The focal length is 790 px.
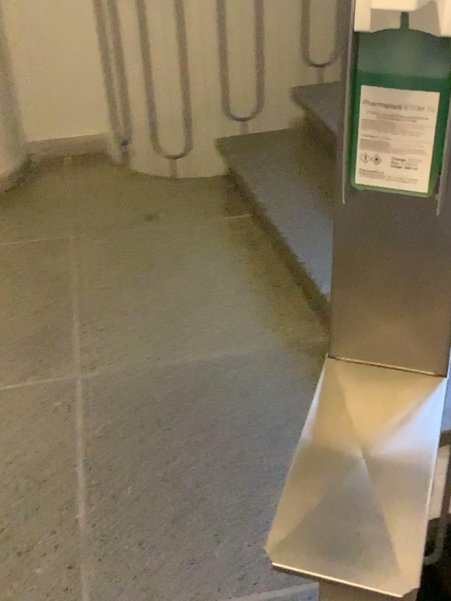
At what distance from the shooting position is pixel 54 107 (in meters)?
3.11

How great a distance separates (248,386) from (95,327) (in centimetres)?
51

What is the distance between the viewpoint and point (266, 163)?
2789 millimetres

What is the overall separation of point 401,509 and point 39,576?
1130mm

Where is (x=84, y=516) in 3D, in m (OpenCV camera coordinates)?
(-0.30, 0.46, 1.77)

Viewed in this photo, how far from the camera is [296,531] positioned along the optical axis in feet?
2.34

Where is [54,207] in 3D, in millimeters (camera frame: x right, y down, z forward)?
(-624, -339, 2897)

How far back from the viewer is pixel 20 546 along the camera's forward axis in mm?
1714

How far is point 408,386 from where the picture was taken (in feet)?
2.80

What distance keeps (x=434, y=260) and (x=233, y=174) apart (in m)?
2.09

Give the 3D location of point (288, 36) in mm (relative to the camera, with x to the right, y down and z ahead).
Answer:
(254, -1060, 3091)

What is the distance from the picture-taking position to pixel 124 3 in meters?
2.94

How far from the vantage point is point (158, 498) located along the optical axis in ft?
5.90

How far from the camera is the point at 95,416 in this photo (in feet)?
6.62

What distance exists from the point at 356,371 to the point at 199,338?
1418mm

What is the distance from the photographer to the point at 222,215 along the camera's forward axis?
280 cm

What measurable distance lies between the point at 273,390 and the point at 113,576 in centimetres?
64
